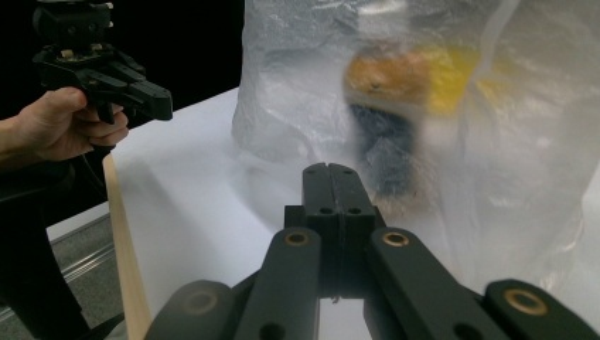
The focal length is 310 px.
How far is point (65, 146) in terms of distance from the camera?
0.317m

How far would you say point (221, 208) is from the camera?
1.055 ft

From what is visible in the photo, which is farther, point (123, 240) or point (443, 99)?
point (123, 240)

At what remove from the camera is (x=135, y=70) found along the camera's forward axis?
29.4 cm

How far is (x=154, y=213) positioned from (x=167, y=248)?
2.50 inches

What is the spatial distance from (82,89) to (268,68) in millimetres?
174

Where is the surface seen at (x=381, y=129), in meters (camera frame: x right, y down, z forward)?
(0.055, -0.027, 0.204)

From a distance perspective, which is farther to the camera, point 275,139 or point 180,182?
point 180,182

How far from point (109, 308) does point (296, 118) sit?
1.224 meters

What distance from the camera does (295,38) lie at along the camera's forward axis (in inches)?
8.18

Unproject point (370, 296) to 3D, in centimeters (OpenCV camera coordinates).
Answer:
(1.7, 3.1, 7.5)

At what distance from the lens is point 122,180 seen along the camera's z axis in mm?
405

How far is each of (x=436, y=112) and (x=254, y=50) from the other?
13.9 centimetres

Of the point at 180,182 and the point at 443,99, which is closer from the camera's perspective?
the point at 443,99

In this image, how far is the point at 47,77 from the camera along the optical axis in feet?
0.903

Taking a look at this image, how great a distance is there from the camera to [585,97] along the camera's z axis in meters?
0.107

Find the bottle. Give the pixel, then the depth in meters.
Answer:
(385,133), 0.203 meters

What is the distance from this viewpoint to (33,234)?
406 mm
